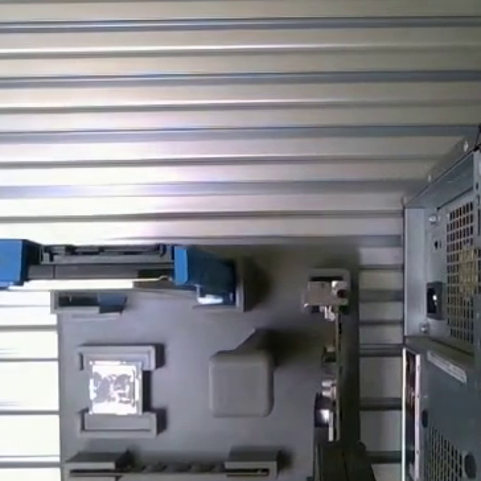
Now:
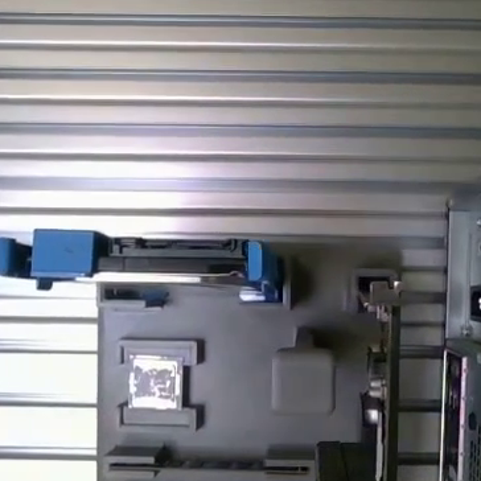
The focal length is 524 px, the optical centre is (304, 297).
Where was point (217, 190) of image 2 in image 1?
[171, 195]
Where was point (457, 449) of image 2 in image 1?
[414, 447]
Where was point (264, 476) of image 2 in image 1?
[226, 478]
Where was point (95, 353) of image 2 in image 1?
[56, 360]
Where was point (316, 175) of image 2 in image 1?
[271, 176]
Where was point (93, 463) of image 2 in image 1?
[56, 469]
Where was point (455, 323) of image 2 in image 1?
[414, 320]
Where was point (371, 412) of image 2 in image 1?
[324, 412]
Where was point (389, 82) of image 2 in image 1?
[341, 81]
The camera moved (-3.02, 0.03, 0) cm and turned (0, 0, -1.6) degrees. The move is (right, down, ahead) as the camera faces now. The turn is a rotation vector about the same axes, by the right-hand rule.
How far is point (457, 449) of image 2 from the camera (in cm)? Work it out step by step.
Same point in image 1: (414, 447)
Lens distortion: small
With the camera's turn undone = (414, 447) rotated by (0, 0, 1.6) degrees = (410, 450)
Parallax in x = 410 - 457 = -47 px
Pixels from centre = 410 - 304 = 106 px
Depth = (focal length × move right - pixels from centre × move ahead) / parallax = (524 × (-3.02) - 106 × 0) / (-47) = (-1582.48 - 0) / (-47) = -1582.48 / (-47) = 33.7 cm
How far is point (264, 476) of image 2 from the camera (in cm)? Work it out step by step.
Same point in image 1: (226, 478)
Lens distortion: small
With the camera's turn undone = (226, 478) rotated by (0, 0, 1.6) degrees = (221, 476)
Parallax in x = 221 - 264 = -43 px
Pixels from centre = 221 - 304 = -83 px
Depth = (focal length × move right - pixels from centre × move ahead) / parallax = (524 × (-3.02) - (-83) × 0) / (-43) = (-1582.48 - 0) / (-43) = -1582.48 / (-43) = 36.8 cm
